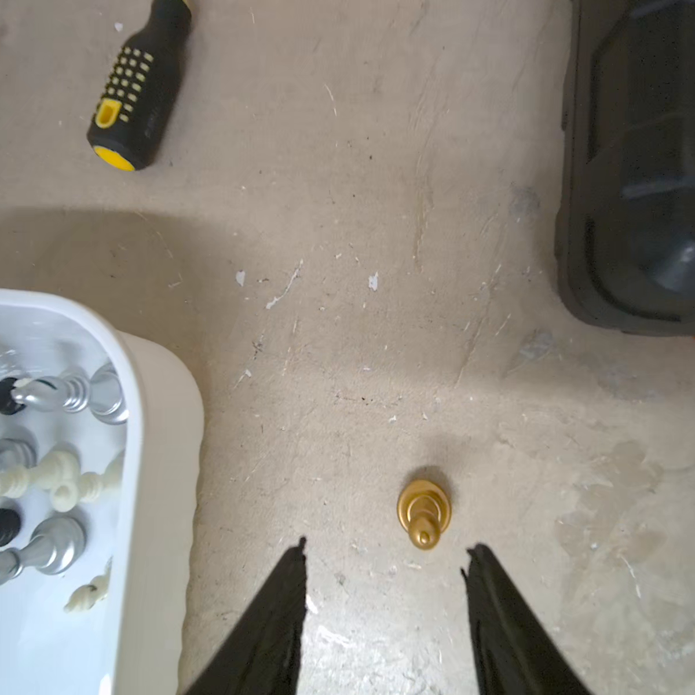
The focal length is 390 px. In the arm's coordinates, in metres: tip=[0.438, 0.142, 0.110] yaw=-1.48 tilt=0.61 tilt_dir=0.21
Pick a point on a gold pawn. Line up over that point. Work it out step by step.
Gold pawn: at (423, 500)
Spot straight below the gripper: (402, 491)
Offset right in the image: about 0.010 m
Offset up in the image: about -0.003 m
Image right, in the arm's axes = (cos(yaw), sin(yaw)) = (cos(-1.48), sin(-1.48)) = (0.091, -0.996)
Image up, in the arm's axes = (-sin(yaw), cos(yaw)) = (0.996, 0.091)
Move = offset right * image right + offset up * image up = 0.010 * (0.091, -0.996) + (-0.003) * (0.996, 0.091) = (-0.002, -0.010) m
Goal = tip + move = (0.438, 0.142) + (-0.002, -0.010) = (0.436, 0.132) m
Distance to move = sqrt((-0.002)^2 + (-0.010)^2) = 0.010 m
Lined up already (within 0.02 m)? 0.010 < 0.02, so yes
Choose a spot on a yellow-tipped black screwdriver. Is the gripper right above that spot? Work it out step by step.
Yellow-tipped black screwdriver: at (145, 76)
Spot straight below the gripper: (402, 491)
Offset right in the image: about -0.130 m
Offset up in the image: about 0.191 m
Image right, in the arm's axes = (cos(yaw), sin(yaw)) = (cos(-1.48), sin(-1.48)) = (0.091, -0.996)
Image up, in the arm's axes = (-sin(yaw), cos(yaw)) = (0.996, 0.091)
Move = offset right * image right + offset up * image up = -0.130 * (0.091, -0.996) + 0.191 * (0.996, 0.091) = (0.178, 0.147) m
Goal = tip + move = (0.438, 0.142) + (0.178, 0.147) = (0.616, 0.289) m
Distance to move = sqrt(0.178^2 + 0.147^2) = 0.231 m
Lined up (within 0.02 m)? 0.231 >= 0.02, so no
